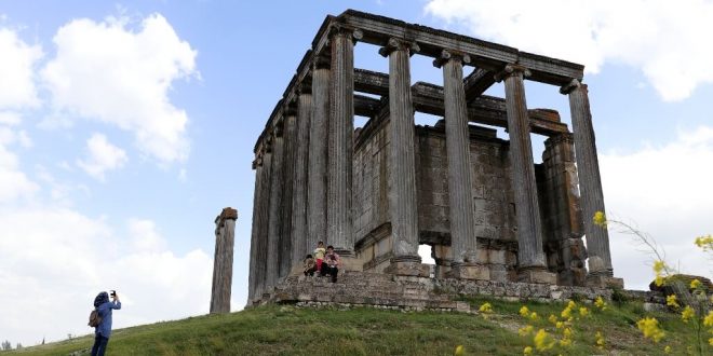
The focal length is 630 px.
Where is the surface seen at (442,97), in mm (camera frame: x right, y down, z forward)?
(3897, -3651, 28672)

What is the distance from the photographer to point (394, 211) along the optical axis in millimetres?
20609

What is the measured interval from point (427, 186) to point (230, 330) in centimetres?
1527

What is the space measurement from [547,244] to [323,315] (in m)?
17.3

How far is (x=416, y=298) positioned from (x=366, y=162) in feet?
45.7

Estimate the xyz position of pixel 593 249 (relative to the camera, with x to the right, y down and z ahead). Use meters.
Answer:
(8.86, 2.68, 23.61)

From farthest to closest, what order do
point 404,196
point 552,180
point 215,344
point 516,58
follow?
point 552,180
point 516,58
point 404,196
point 215,344

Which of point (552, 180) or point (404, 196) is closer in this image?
point (404, 196)

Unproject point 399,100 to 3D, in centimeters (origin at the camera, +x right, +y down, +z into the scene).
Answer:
(148, -268, 2191)

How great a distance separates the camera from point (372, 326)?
14.1m

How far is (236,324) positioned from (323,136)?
33.7 feet

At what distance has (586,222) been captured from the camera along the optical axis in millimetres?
24031

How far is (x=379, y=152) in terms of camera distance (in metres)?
28.5

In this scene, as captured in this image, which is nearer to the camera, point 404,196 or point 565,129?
point 404,196

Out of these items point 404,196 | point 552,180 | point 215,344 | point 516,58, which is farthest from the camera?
point 552,180

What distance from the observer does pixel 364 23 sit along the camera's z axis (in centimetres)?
2255

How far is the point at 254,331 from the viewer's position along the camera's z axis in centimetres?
1309

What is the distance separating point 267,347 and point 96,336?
3138 millimetres

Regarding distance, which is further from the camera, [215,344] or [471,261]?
[471,261]

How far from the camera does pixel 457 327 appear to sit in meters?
14.4

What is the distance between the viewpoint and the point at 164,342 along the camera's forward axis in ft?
40.9

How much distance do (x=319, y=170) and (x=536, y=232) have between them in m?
8.10

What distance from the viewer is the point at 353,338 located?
12594 millimetres
